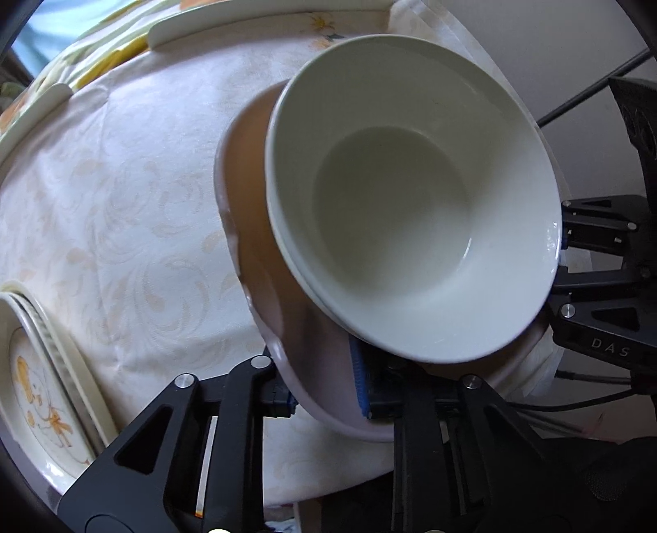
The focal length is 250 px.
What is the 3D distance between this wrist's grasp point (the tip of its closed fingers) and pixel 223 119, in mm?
145

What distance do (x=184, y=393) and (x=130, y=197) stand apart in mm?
131

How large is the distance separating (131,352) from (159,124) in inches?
6.07

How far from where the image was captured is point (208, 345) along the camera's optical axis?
0.383ft

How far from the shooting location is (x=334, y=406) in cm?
7.1

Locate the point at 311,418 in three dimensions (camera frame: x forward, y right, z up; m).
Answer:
(0.116, -0.010, -0.090)

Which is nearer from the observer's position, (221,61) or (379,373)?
(379,373)

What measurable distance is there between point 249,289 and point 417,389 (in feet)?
0.200

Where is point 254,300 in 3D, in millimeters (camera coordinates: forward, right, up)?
(75, -23, -15)

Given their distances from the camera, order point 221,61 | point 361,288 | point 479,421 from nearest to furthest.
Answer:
1. point 479,421
2. point 361,288
3. point 221,61

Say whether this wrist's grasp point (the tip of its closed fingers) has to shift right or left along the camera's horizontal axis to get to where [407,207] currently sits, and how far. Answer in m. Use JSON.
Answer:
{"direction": "right", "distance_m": 0.036}

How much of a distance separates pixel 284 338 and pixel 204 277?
7.3cm

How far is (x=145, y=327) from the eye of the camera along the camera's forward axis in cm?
11.1

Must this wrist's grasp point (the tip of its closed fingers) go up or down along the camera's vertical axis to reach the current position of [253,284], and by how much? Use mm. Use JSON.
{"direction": "up", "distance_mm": 25}

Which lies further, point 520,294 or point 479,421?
point 520,294

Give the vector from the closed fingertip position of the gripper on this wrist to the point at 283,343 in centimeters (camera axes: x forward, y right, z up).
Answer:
(-5.6, -1.4, 0.6)

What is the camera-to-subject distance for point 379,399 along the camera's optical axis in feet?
0.218

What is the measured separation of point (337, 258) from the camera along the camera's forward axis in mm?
105

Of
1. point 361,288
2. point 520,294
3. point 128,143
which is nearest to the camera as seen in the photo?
point 520,294

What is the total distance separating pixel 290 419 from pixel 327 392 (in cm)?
6.3

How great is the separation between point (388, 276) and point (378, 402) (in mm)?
55

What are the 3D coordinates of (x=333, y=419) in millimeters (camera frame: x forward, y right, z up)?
(67, 1, -53)

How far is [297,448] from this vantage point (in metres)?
0.109

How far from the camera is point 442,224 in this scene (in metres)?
0.109

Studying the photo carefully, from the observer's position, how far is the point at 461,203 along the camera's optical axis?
109 mm

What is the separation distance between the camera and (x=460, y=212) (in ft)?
0.358

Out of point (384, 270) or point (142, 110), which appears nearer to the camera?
point (384, 270)
